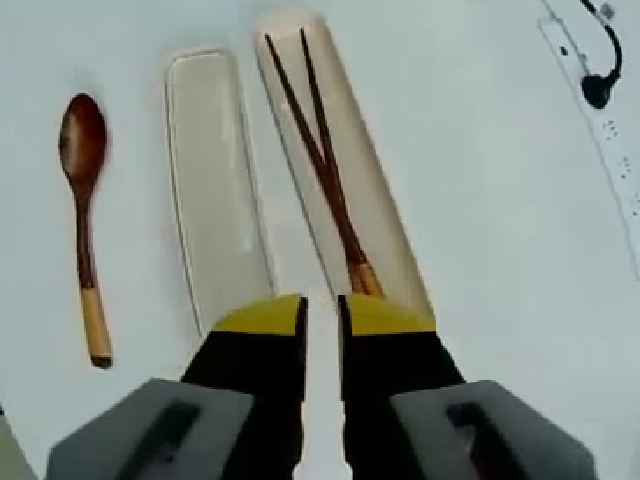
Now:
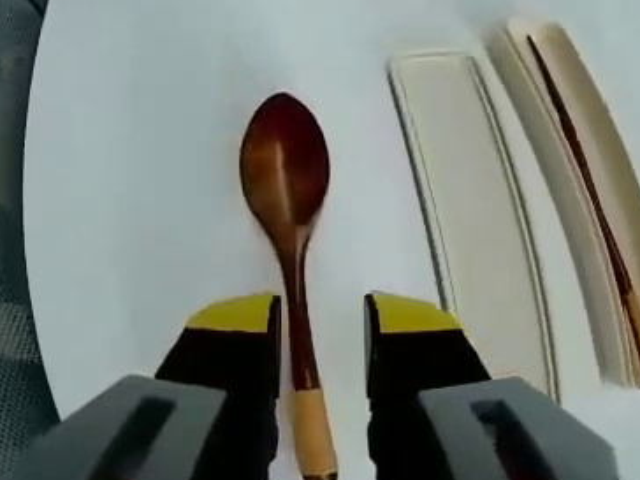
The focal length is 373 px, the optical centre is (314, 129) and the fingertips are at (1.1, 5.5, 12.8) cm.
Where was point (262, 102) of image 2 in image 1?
[71, 100]
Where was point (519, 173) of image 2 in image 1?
[256, 154]
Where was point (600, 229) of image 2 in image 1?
[329, 207]
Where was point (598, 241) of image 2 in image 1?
[328, 217]
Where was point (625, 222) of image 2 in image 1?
[370, 202]
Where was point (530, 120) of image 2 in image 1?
[274, 108]
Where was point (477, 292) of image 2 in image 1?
[208, 247]
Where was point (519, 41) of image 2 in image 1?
[261, 39]
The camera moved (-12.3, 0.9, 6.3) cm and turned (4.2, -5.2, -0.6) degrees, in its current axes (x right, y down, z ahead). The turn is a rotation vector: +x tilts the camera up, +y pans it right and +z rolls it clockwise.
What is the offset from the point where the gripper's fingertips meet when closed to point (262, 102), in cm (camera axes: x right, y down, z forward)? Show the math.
Match in image 1: (71, 100)
Lens distortion: too large to triangulate
Depth: about 17.0 cm
Right of the camera = (x - centre x) * depth / focal length = (262 - 314) * 17.0 / 373 = -2.4 cm
Down from the camera = (y - centre y) * depth / focal length = (102 - 129) * 17.0 / 373 = -1.2 cm
From the fingertips = (right, down, depth) - fingertips = (-2.4, -1.2, 17.0) - (1.1, 5.5, 12.8) = (-3.5, -6.7, 4.2) cm
Between the fingers? no
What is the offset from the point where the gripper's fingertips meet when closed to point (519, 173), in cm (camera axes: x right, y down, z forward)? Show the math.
Match in image 1: (256, 154)
Lens distortion: too large to triangulate
Depth: about 17.5 cm
Right of the camera: about 10.9 cm
Down from the camera: about 2.3 cm
From the fingertips = (right, down, depth) - fingertips = (10.9, 2.3, 17.5) - (1.1, 5.5, 12.8) = (9.8, -3.2, 4.7) cm
Between the fingers? no
